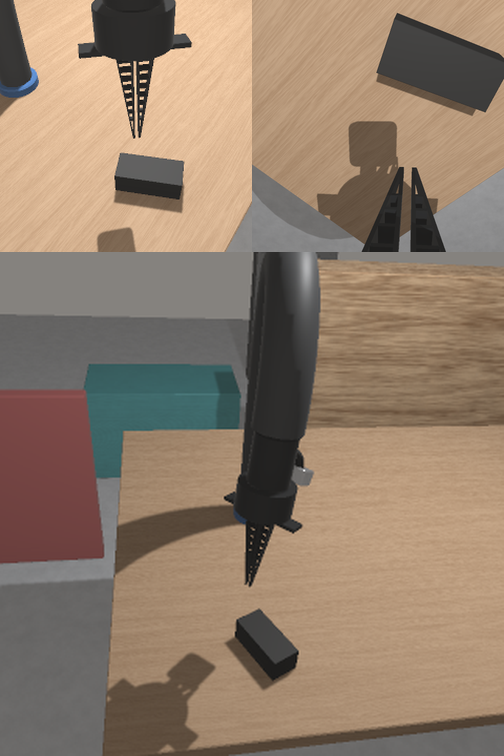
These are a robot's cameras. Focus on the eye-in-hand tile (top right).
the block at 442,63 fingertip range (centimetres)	12.0
